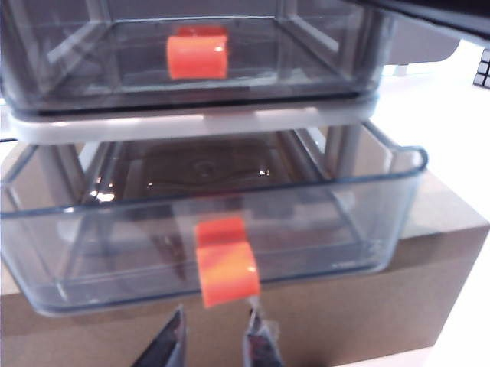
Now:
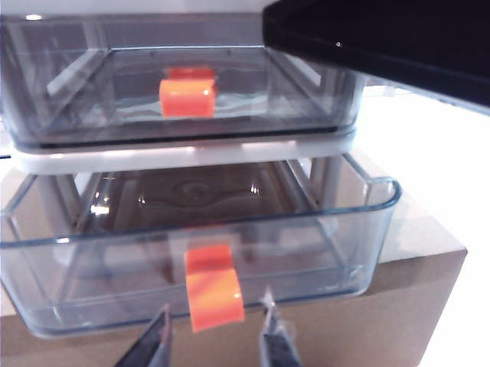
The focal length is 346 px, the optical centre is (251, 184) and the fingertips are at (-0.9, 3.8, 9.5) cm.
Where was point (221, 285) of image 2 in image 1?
[235, 259]
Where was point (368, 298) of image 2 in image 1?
[386, 276]
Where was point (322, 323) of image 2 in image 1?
[336, 301]
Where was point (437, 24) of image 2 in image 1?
out of view
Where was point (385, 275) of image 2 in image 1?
[403, 251]
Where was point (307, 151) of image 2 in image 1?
[324, 119]
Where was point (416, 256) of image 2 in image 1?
[436, 232]
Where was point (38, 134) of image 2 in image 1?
[38, 102]
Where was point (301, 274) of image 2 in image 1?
[317, 250]
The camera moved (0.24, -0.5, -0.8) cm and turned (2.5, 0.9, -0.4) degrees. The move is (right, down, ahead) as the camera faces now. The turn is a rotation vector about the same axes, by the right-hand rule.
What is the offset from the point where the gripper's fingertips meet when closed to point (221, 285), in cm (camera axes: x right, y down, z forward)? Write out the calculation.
Match in image 1: (235, 259)
Lens distortion: small
Corrected for the turn = (235, 259) rotated by (-2.5, -0.9, 0.4) degrees = (229, 275)
Shift in y = 275 − 285 = -10 px
Pixels from centre = 275 − 184 = 91 px
Depth = (focal length × move down − pixels from centre × move ahead) / shift = (346 × (-0.5) − 91 × (-0.8)) / (-10) = (-173 − (-72.8)) / (-10) = -100.2 / (-10) = 10.0 cm
Right of the camera = (x − centre x) × depth / focal length = (221 − 251) × 10.0 / 346 = -0.9 cm
Down from the camera = (y − centre y) × depth / focal length = (285 − 184) × 10.0 / 346 = 2.9 cm
From the fingertips = (right, down, depth) − fingertips = (-0.9, 2.9, 10.0) − (-0.9, 3.8, 9.5) = (0.0, -0.9, 0.5) cm
Is that point where the fingertips would close? maybe
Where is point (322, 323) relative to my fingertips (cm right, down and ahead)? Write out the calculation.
Match in image 1: (336, 301)
Lens distortion: small, but there's too little parallax to triangulate reliably
Depth by eye ≈ 16.4 cm
Right of the camera = (x − centre x) × depth / focal length = (322 − 251) × 16.4 / 346 = 3.4 cm
Down from the camera = (y − centre y) × depth / focal length = (323 − 184) × 16.4 / 346 = 6.6 cm
From the fingertips = (right, down, depth) − fingertips = (3.4, 6.6, 16.4) − (-0.9, 3.8, 9.5) = (4.3, 2.8, 6.9) cm
Is that point where the fingertips would close? no
